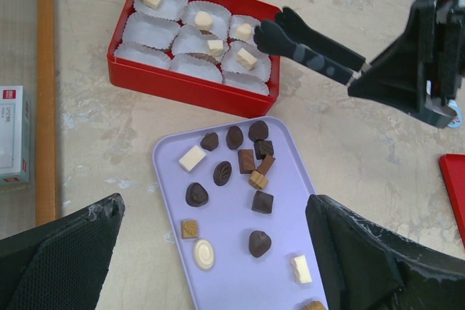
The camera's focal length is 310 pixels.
How far are the tips of the gripper jaws from the chocolate?
Answer:
approximately 10.3 inches
Is the red box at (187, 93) on the left or right of the gripper as seen in the photo?
Answer:
left
how far is the hand from the paper cups at the finger tips
Answer:
approximately 16.2 inches
What is the depth gap between the gripper fingertips and the red box, along the approach direction only?
Answer:
approximately 11.2 inches
